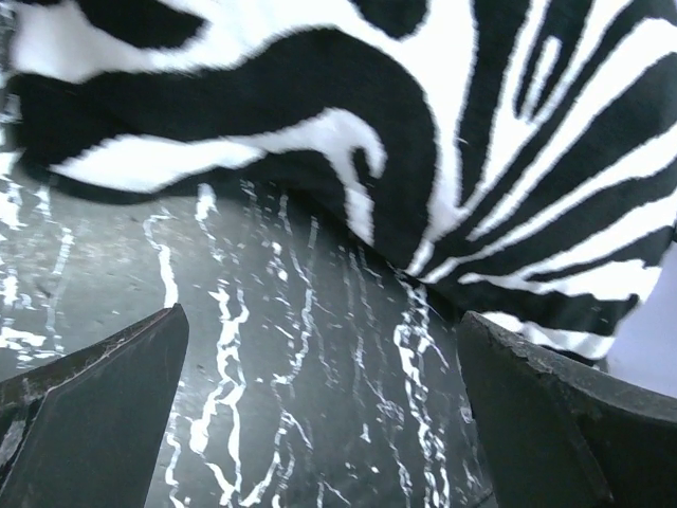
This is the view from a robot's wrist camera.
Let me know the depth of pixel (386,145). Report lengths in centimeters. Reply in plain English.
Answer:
About 28.9 cm.
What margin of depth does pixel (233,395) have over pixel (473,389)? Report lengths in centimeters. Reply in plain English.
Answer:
Estimated 19.1 cm.
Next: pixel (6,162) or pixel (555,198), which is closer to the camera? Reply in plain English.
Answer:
Pixel (6,162) is in front.
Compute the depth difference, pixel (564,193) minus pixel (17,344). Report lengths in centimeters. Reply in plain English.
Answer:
About 10.7 cm.
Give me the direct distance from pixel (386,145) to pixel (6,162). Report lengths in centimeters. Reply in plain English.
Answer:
~21.9 cm
